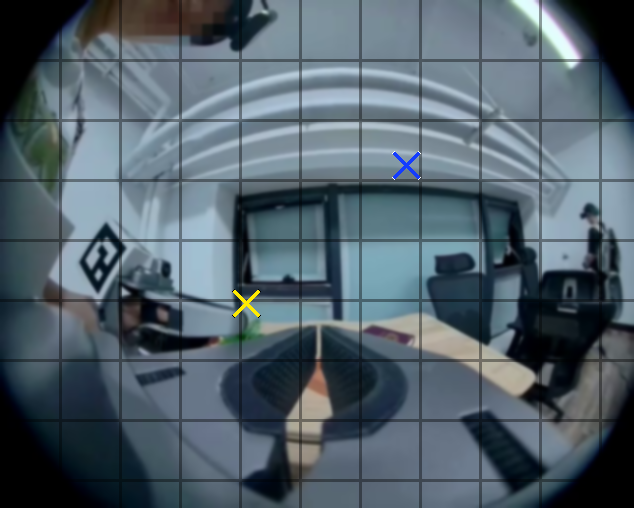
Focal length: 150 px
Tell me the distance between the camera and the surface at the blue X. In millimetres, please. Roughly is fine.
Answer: Approximately 954 millimeters
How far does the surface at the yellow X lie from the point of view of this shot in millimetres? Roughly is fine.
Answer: Approximately 1316 millimeters
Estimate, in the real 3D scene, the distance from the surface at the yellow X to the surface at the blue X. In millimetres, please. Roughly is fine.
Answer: Approximately 1812 millimeters
